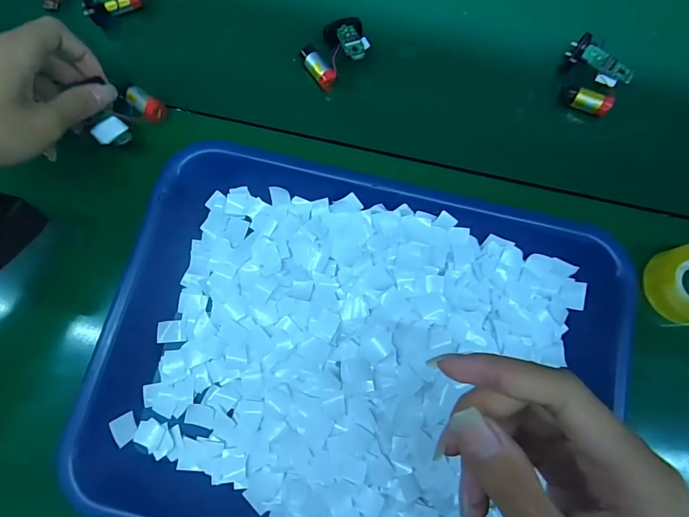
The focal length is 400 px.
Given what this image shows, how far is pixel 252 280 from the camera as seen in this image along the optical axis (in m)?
0.29

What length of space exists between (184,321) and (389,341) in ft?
0.49

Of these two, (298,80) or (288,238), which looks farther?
(298,80)

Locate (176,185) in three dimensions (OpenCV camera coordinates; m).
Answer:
(-0.120, -0.052, 0.283)

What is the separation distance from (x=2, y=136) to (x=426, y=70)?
0.31 metres

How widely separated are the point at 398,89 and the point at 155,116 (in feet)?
0.69

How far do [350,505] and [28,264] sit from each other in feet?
1.10

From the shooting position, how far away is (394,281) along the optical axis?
271 millimetres

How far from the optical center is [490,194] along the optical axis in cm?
39.1

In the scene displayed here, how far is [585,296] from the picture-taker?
28.1cm

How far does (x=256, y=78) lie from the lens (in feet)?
1.24

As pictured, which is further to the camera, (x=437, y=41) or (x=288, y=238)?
(x=437, y=41)

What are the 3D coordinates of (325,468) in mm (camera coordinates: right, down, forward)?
(-12, 135, 254)

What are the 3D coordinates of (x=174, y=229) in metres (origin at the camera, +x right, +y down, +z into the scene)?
(-0.123, -0.021, 0.287)

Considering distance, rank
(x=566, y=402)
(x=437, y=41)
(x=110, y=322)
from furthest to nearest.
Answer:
1. (x=437, y=41)
2. (x=110, y=322)
3. (x=566, y=402)

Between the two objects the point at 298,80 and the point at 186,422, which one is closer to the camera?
the point at 186,422

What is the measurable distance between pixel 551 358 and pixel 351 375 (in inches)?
5.66

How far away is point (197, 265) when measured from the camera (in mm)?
296

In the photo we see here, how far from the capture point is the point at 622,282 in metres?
0.27

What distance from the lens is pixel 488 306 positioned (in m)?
0.28

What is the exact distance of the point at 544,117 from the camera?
0.34 metres

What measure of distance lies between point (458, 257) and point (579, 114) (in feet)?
0.57

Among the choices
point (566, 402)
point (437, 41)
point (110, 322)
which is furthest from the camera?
point (437, 41)
